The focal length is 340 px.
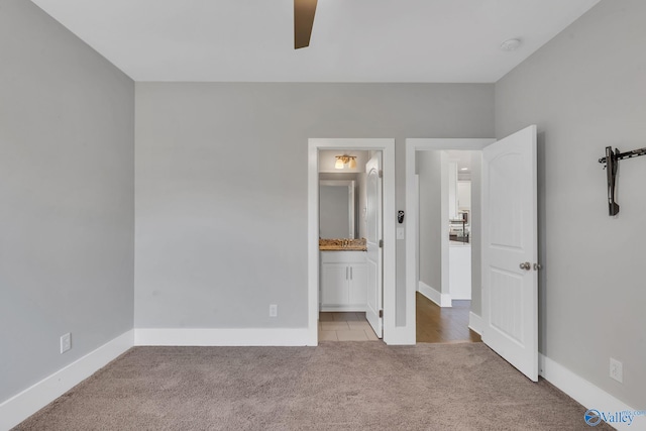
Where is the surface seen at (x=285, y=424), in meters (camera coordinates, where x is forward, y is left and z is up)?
(2.03, 0.22, -1.24)

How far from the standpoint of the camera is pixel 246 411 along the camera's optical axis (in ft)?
7.12

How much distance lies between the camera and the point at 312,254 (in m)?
3.31

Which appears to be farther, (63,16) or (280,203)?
(280,203)

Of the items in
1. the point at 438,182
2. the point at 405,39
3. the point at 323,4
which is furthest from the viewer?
the point at 438,182

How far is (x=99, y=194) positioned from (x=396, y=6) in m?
2.64

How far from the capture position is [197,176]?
333 centimetres

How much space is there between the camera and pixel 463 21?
233cm

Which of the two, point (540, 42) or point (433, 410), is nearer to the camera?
point (433, 410)

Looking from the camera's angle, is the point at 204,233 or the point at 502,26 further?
the point at 204,233

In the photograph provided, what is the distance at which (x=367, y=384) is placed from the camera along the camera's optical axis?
2.53 metres

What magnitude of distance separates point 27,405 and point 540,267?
3.64m

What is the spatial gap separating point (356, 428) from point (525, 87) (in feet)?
9.55

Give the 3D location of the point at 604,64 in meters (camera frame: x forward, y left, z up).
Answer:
(2.12, -1.74, 0.94)

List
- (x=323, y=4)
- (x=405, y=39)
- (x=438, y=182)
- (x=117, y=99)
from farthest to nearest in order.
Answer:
1. (x=438, y=182)
2. (x=117, y=99)
3. (x=405, y=39)
4. (x=323, y=4)

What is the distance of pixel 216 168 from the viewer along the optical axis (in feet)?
10.9

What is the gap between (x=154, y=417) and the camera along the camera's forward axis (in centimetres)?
211

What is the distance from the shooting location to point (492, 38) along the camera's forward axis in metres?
2.56

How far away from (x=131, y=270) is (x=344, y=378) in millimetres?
2211

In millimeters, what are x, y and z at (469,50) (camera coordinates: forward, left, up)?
(2742, -1178, 1319)

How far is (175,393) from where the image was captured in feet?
7.86

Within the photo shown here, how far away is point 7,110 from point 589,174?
3617 millimetres

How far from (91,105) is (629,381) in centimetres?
410
